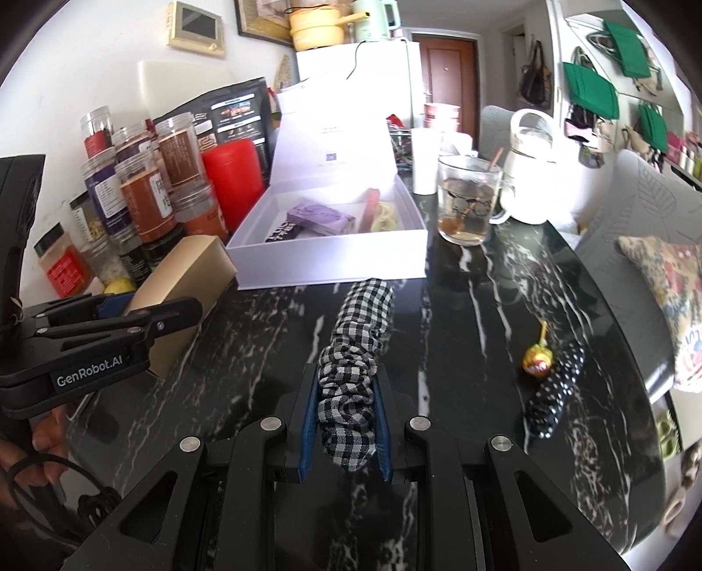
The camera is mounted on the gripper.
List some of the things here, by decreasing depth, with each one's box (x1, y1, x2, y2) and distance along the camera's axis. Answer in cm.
white gift box: [226, 85, 427, 289]; 44.3 cm
white cup: [411, 128, 442, 195]; 41.4 cm
purple box: [287, 199, 355, 236]; 36.7 cm
spice jar: [171, 181, 229, 243]; 32.2 cm
white kettle: [501, 109, 556, 224]; 30.8 cm
spice jar: [110, 224, 151, 286]; 28.2 cm
glass mug: [437, 155, 515, 246]; 28.0 cm
spice jar: [143, 223, 186, 270]; 28.0 cm
spice jar: [156, 112, 204, 187]; 27.1 cm
spice jar: [116, 151, 176, 242]; 24.9 cm
lollipop: [522, 322, 553, 379]; 17.1 cm
black polka dot scrunchie: [525, 343, 584, 438]; 14.1 cm

